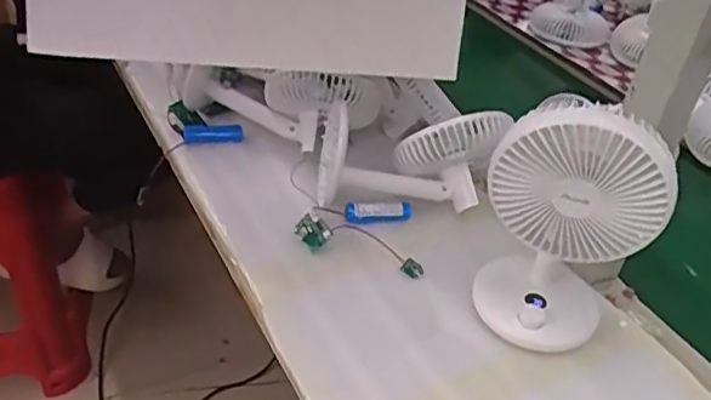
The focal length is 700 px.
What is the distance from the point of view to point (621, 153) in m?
0.468

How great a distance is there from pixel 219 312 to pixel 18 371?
41.0cm

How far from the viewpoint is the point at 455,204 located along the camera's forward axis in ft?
2.381

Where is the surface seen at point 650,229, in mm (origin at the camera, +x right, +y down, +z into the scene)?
(212, 21, 499)

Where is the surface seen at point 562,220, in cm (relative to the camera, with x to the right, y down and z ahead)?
(15.4, 1.5, 51.7)

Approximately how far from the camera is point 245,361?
4.971ft

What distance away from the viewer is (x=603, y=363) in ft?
1.927

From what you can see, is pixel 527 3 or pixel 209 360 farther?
pixel 209 360

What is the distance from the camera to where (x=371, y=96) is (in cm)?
77.1

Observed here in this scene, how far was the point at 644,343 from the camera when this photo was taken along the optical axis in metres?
0.627

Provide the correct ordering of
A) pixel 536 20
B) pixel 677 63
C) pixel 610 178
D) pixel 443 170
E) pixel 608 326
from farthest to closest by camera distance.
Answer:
1. pixel 536 20
2. pixel 443 170
3. pixel 608 326
4. pixel 677 63
5. pixel 610 178

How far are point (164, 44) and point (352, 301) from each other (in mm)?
280

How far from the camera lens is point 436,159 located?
698mm

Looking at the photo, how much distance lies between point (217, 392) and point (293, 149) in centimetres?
88.2

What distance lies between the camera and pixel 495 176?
51.9 centimetres

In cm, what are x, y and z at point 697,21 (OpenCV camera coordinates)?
(25.0, -13.1, 50.9)

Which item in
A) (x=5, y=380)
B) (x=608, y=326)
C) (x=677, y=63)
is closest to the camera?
(x=677, y=63)

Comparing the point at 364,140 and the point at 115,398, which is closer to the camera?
the point at 364,140

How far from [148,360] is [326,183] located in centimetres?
98.2

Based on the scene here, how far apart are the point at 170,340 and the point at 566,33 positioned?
3.345 feet

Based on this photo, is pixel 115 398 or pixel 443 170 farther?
pixel 115 398

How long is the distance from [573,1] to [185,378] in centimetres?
107.8

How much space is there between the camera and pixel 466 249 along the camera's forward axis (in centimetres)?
67.6
